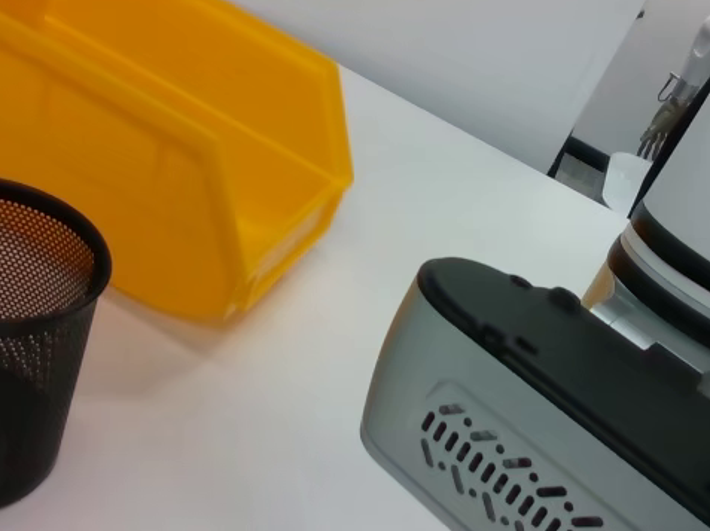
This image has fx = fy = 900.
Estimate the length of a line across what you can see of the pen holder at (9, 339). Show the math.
Actual size: about 12.0 cm
Opposite edges: (30, 188), (30, 493)
Apparent size = 493 - 188 = 305 px
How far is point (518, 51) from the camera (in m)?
0.80
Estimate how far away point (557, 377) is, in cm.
12.8
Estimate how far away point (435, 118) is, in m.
0.81
